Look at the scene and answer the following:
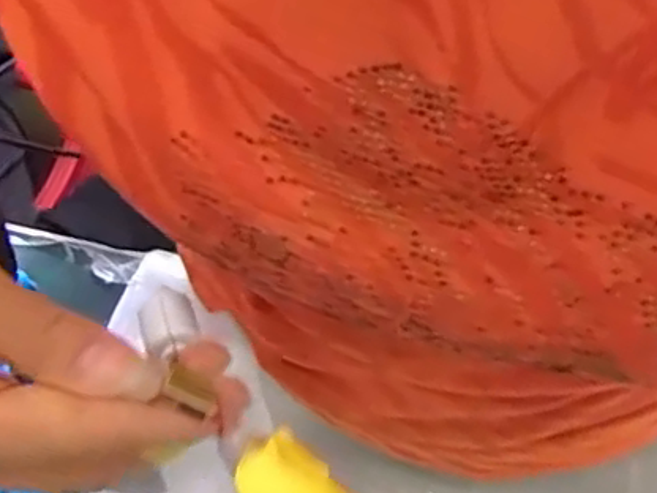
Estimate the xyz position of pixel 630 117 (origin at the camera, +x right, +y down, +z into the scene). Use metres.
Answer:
(0.065, -0.028, 0.192)

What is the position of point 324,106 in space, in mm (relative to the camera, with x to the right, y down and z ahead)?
(-1, -33, 214)

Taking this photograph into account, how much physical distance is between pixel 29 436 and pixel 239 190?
0.083 metres

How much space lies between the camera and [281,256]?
0.242 metres

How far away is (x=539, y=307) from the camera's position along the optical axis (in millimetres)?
226

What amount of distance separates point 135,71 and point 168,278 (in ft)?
0.971

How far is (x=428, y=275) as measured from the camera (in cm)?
23.4

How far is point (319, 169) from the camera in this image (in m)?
0.230

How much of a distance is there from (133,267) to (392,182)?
1.030 ft

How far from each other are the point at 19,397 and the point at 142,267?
27.9cm

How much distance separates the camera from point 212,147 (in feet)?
0.754

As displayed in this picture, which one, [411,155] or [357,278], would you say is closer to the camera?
[411,155]

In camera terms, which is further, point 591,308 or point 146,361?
point 146,361

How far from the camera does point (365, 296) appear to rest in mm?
241

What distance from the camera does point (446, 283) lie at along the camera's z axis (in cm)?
23.3

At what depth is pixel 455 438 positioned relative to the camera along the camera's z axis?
0.358 meters

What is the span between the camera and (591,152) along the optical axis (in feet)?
0.659

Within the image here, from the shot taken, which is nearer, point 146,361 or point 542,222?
point 542,222

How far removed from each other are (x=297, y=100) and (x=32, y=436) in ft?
0.359

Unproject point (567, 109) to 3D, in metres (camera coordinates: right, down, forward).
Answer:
(0.053, -0.030, 0.198)

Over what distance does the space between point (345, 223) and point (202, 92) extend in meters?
0.049
